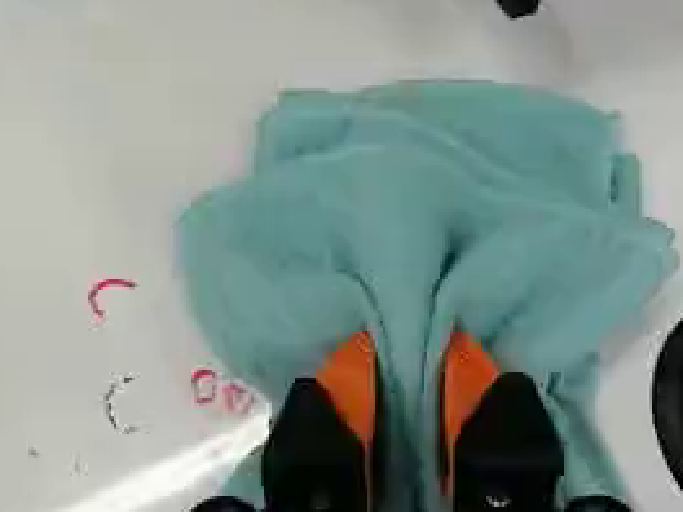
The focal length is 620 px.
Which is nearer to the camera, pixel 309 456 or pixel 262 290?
pixel 309 456

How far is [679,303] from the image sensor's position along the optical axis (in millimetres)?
205

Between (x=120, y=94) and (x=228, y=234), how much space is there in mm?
104

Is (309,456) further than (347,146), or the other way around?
(347,146)

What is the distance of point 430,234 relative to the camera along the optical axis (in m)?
0.172

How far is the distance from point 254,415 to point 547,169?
12.7cm

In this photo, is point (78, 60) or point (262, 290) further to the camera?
point (78, 60)

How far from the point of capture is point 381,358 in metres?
0.162

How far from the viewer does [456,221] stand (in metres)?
0.178

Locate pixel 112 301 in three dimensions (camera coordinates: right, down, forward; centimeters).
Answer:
(-8.2, 1.6, 23.3)

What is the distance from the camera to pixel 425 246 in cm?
17.0

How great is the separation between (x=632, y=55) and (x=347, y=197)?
0.146m

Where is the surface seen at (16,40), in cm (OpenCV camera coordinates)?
(-14.0, -9.4, 28.3)

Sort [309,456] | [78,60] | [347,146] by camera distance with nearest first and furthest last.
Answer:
[309,456] < [347,146] < [78,60]

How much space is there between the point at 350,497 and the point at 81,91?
21.8 cm

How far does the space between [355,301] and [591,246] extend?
7.3 cm

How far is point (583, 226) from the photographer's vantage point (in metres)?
0.179

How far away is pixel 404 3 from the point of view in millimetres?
266

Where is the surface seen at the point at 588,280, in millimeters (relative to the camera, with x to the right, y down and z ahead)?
(75, 7, 180)

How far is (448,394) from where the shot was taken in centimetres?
14.0

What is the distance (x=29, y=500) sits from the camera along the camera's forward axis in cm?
21.1

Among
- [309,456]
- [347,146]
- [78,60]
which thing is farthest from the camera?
[78,60]

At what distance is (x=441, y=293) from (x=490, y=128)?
0.066 meters
